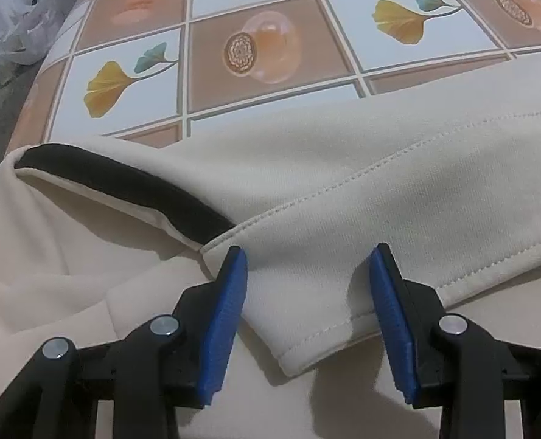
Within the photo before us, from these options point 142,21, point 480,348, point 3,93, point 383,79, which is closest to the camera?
point 480,348

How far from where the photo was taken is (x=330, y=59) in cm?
20.2

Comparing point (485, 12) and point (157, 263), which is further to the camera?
point (485, 12)

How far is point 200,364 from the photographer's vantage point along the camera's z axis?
76 mm

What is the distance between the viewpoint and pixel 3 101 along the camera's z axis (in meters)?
1.103

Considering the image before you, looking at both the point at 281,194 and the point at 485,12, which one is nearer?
the point at 281,194

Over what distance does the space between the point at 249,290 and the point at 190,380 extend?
5.7cm

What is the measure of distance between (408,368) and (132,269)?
11.4 centimetres

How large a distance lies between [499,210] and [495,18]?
17.6cm

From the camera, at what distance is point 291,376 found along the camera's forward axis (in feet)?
0.395

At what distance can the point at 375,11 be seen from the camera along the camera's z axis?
21.6 centimetres

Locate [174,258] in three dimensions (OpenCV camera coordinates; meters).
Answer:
(-0.036, 0.015, 0.138)

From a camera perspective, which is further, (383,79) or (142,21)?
(142,21)

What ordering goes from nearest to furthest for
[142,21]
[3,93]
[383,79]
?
1. [383,79]
2. [142,21]
3. [3,93]

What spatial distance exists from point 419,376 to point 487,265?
0.061 metres

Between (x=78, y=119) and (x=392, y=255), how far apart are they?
0.679 ft

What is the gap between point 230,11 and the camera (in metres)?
0.243

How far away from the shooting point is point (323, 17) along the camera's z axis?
221mm

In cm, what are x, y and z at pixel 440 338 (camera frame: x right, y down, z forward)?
(3.6, 2.8, 7.4)

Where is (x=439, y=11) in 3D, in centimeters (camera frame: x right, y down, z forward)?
(11.3, -14.0, 20.7)

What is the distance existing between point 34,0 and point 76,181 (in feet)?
5.357

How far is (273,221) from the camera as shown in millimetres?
125

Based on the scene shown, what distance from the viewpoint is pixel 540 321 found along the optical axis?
107 mm
